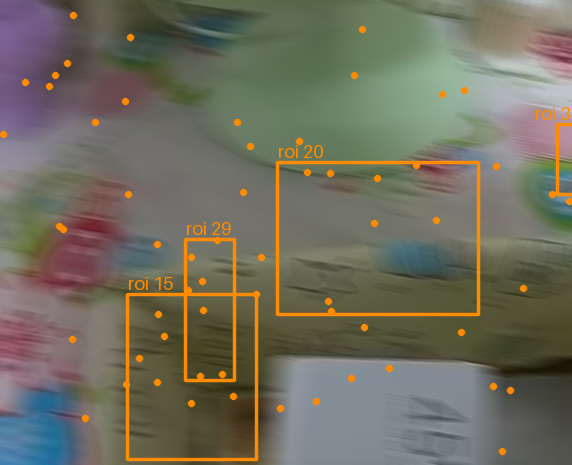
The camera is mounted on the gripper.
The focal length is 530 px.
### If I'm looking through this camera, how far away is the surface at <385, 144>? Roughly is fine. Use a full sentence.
The depth of the surface at <385, 144> is 29 cm.

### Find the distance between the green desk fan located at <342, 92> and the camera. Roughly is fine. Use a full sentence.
The range from the camera to the green desk fan located at <342, 92> is 30 cm.

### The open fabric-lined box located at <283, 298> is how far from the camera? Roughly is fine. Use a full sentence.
The camera sees the open fabric-lined box located at <283, 298> at a depth of 15 cm.

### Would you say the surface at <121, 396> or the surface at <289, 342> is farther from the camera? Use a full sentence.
Depth comparison of the surface at <121, 396> and the surface at <289, 342>: the farther is the surface at <289, 342>.

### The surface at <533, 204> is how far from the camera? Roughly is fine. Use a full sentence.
The distance from the camera to the surface at <533, 204> is 28 cm.

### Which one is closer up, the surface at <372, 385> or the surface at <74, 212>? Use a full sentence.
Weighing the surface at <372, 385> against the surface at <74, 212> for camera distance, the nearer is the surface at <372, 385>.

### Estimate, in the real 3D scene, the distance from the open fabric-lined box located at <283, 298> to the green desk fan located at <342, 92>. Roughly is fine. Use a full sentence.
A straight line from the open fabric-lined box located at <283, 298> to the green desk fan located at <342, 92> would be 18 cm long.

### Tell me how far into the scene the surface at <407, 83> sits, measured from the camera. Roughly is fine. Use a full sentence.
In this image, the depth of the surface at <407, 83> is roughly 31 cm.

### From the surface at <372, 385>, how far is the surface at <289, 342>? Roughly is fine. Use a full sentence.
The vector from the surface at <372, 385> to the surface at <289, 342> has a length of 7 cm.

